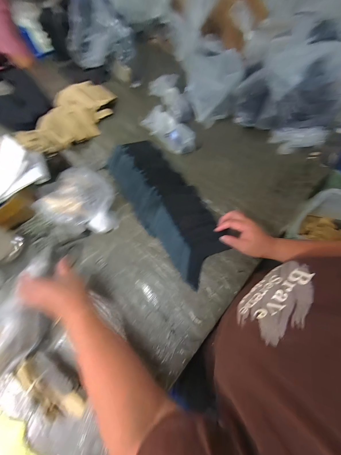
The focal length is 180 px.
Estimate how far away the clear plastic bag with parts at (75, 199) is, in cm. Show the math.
Edge pixels: (35, 201), (114, 201)
Real span ~ 21.0 cm
Span in pixels = 114 - 35 = 79 px
Depth = focal length * real span / span in pixels = 180 * 21.0 / 79 = 47.8 cm
